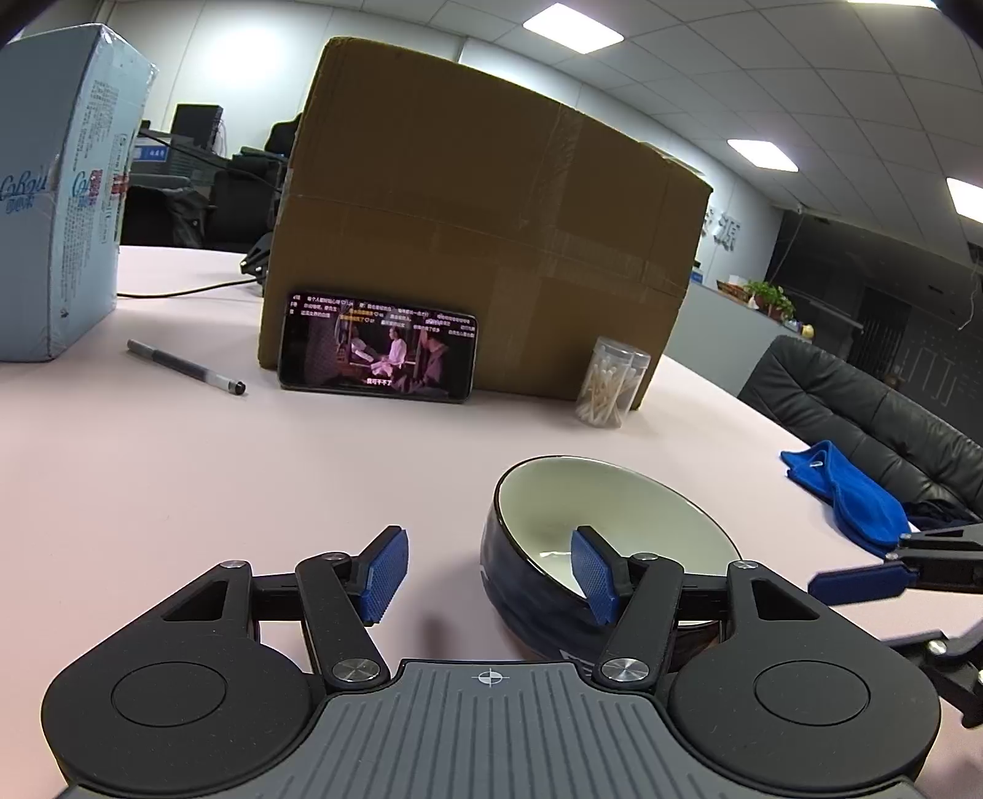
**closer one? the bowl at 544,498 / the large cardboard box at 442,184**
the bowl

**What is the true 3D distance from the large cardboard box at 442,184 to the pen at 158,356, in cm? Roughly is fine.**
27 cm

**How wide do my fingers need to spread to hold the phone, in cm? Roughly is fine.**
8 cm

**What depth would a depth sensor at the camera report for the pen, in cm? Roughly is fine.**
30 cm

